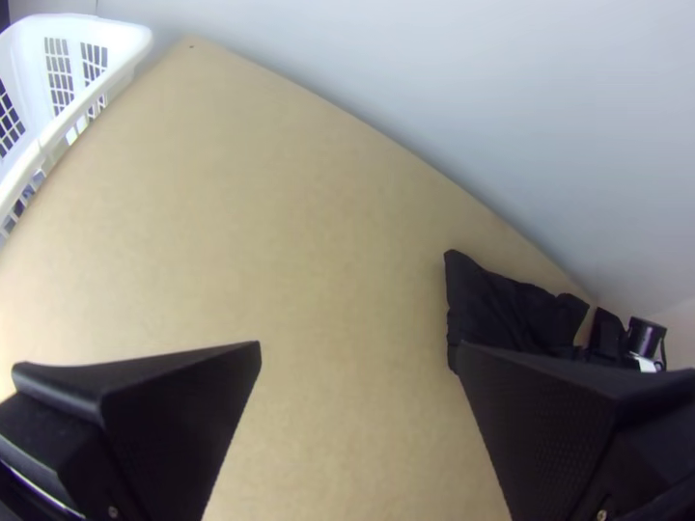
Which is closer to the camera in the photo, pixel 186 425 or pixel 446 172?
pixel 186 425

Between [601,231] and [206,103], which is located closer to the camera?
[206,103]

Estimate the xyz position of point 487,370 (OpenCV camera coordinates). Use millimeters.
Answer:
(40, 31, 86)

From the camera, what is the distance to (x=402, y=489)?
0.303 metres

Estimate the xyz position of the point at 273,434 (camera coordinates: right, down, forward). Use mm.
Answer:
(-69, 159, 270)

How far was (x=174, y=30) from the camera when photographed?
1.579 ft

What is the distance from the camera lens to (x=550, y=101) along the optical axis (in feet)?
1.407

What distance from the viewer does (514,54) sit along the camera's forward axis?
39.0 cm

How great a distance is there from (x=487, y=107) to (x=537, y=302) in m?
0.346

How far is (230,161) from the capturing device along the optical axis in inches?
13.70

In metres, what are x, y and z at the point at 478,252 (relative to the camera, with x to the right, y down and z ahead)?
(0.205, -0.013, 0.495)

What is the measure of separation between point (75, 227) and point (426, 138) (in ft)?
1.861

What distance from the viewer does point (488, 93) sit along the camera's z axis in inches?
18.22

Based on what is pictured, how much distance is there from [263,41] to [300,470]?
638mm

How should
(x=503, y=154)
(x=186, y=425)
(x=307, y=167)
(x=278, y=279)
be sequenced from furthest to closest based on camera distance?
(x=503, y=154) → (x=307, y=167) → (x=278, y=279) → (x=186, y=425)

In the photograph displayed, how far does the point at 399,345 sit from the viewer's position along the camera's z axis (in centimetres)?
36.8

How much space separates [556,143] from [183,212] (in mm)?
591

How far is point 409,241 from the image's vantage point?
431 mm

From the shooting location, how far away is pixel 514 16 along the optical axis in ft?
1.109

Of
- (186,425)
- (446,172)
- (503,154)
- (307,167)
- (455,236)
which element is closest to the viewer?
(186,425)

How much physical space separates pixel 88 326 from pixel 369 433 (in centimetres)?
29.3

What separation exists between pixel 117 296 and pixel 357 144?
1.178 feet

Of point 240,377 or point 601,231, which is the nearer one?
point 240,377
